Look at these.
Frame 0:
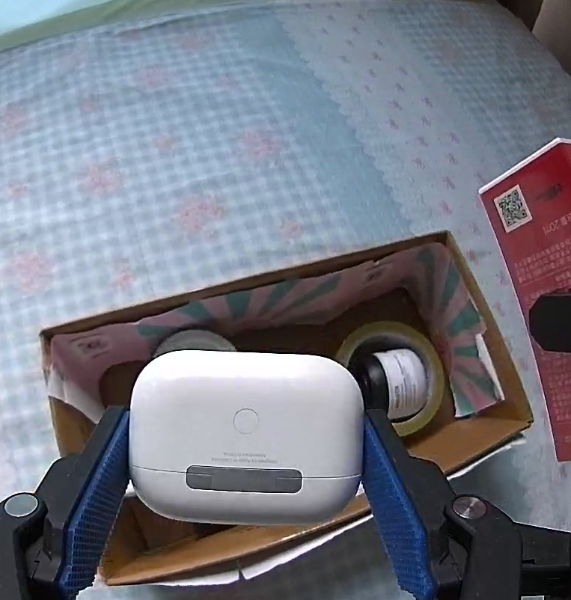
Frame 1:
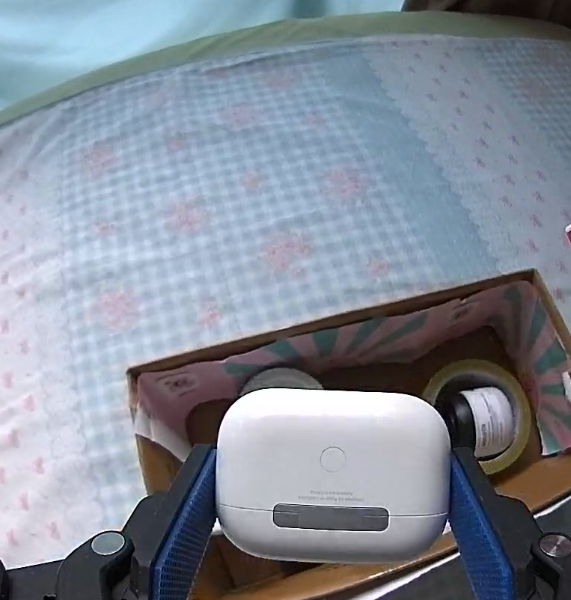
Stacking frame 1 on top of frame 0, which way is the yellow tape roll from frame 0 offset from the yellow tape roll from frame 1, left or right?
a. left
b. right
a. left
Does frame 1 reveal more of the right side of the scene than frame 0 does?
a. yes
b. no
b. no
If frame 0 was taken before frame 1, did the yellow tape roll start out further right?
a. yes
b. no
b. no
